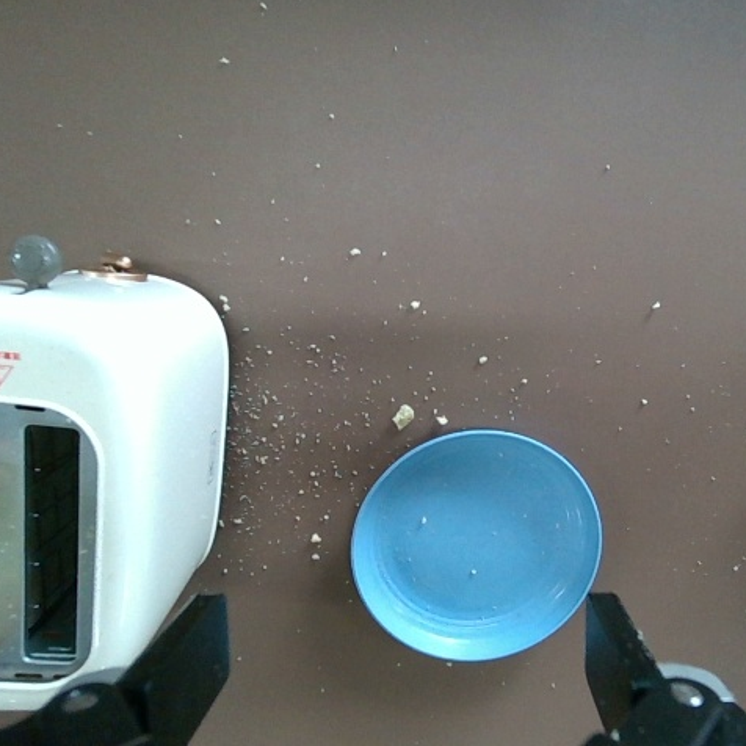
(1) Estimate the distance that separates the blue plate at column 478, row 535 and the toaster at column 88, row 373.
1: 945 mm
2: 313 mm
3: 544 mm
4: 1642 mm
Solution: 2
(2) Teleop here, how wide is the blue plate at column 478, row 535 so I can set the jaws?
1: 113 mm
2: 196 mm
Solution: 2
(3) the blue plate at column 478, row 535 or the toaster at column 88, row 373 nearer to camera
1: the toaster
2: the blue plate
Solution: 1
